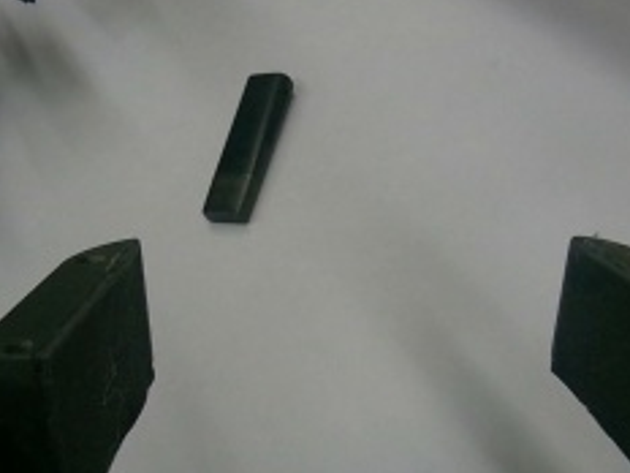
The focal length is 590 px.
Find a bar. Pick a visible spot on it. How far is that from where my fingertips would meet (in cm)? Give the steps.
Where the fingertips would meet: pixel (358, 322), depth ≈ 11.2 cm
Bar: pixel (248, 148), depth ≈ 21.1 cm
Forward = object depth - fingertip depth = 21.1 - 11.2 = 9.9 cm
Right of the fingertips ≈ -3.1 cm
Down from the fingertips ≈ -5.6 cm
Total distance = √(forward² + right² + down²) = √(9.9² + (-3.1)² + (-5.6)²) = 11.8 cm
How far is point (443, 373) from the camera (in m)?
0.16
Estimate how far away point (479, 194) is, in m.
0.18
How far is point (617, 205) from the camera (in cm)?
16.3
